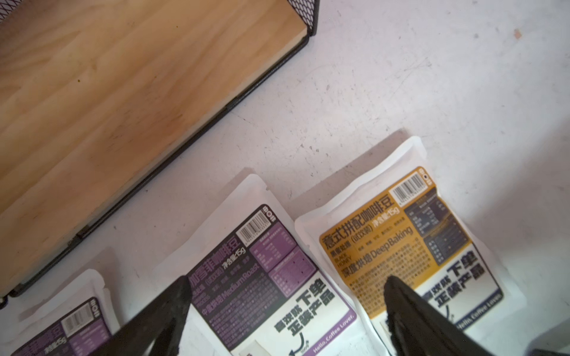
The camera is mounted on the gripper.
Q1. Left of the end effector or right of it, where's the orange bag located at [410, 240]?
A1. Right

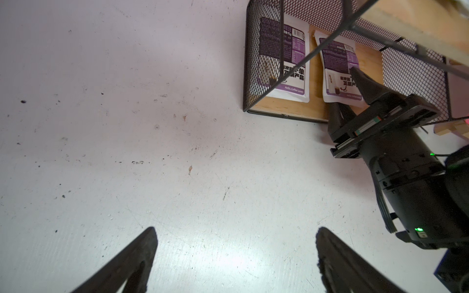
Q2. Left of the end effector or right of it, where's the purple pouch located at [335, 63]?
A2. Right

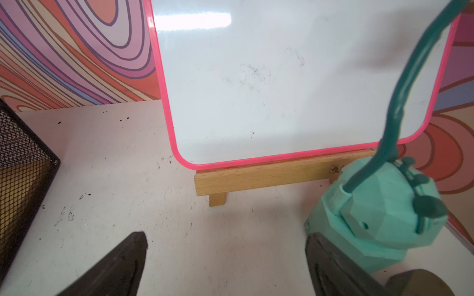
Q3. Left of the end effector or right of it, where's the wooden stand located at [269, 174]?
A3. Right

